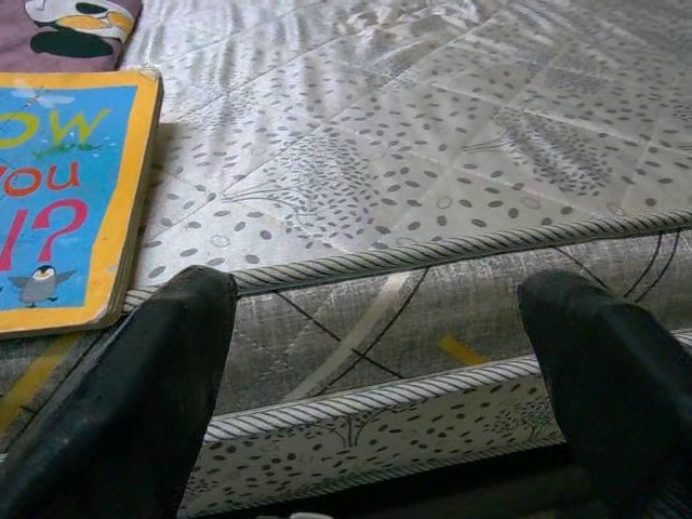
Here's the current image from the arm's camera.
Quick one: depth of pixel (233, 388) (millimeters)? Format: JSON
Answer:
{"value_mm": 206}
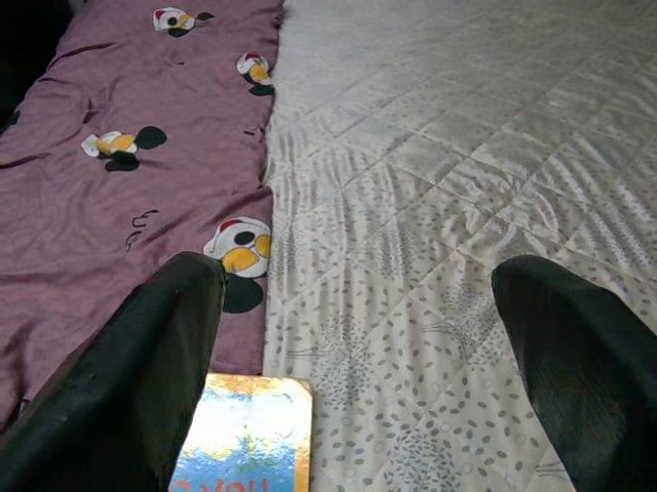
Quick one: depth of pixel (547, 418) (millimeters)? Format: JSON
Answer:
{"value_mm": 82}
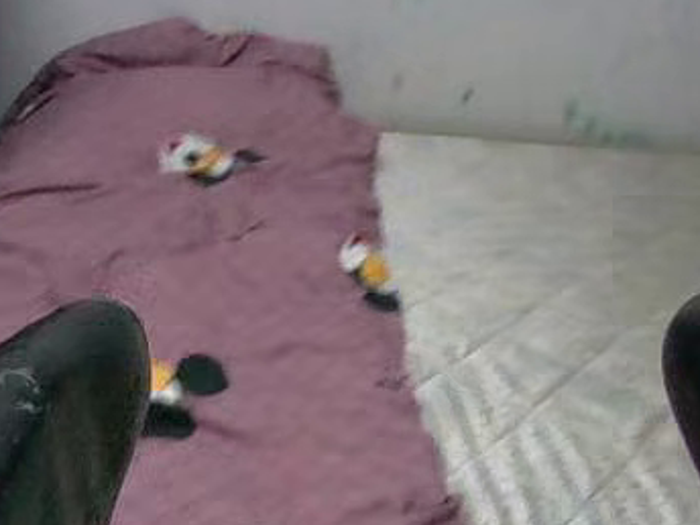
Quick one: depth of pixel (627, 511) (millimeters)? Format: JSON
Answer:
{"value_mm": 631}
